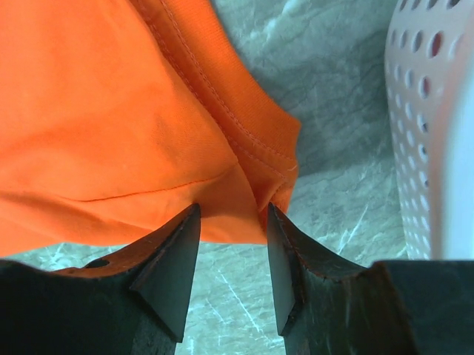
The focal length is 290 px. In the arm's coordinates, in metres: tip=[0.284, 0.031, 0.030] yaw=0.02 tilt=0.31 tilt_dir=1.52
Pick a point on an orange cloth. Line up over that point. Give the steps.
Orange cloth: at (137, 118)
Where the gripper would land: (232, 203)
Offset right in the image ≈ -0.043 m
Offset up in the image ≈ 0.046 m
Image right, in the arm's axes = (cos(yaw), sin(yaw)) = (cos(0.02), sin(0.02)) = (1.000, 0.020)
Image up, in the arm's axes = (-sin(yaw), cos(yaw)) = (-0.020, 1.000)
Move = offset right · image right + offset up · image up = -0.043 · (1.000, 0.020) + 0.046 · (-0.020, 1.000) = (-0.044, 0.045) m
Target = tip + move = (0.284, 0.031) + (-0.044, 0.045) = (0.240, 0.076) m
Distance to move = √((-0.044)² + 0.045²) = 0.063 m
Lined up already (within 0.02 m)? 0.063 ≥ 0.02, so no
